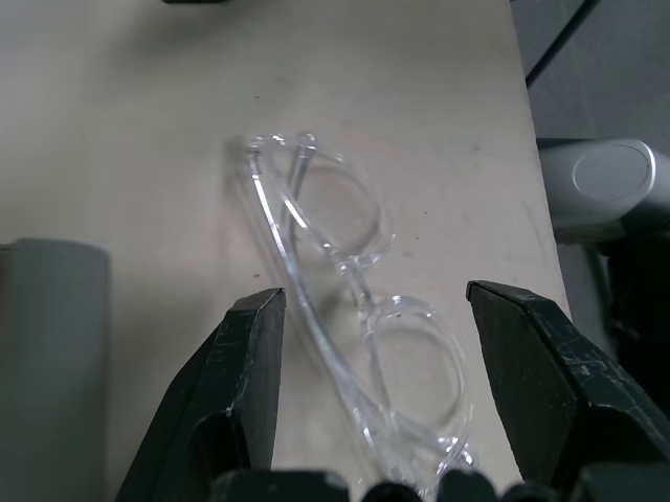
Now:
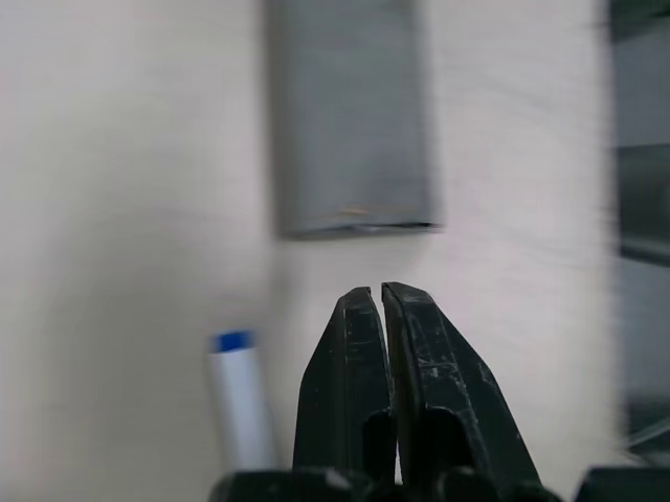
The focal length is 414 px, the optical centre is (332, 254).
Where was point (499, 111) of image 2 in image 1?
out of view
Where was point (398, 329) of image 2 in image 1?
on the gripper
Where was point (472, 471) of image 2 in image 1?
on the gripper
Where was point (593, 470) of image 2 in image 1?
on the gripper
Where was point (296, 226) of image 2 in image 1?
out of view
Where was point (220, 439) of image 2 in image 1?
out of view
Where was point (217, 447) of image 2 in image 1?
out of view
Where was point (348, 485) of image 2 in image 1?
on the gripper
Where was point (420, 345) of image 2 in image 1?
on the gripper
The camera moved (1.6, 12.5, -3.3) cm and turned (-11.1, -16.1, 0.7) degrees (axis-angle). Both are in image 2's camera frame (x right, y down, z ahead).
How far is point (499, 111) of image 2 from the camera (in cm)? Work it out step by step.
In image 1: out of view, so can't triangulate
Estimated depth ~ 17.2 cm
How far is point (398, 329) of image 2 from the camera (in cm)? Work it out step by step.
In image 1: it moves with the camera, so can't triangulate
Estimated depth ~ 7.8 cm
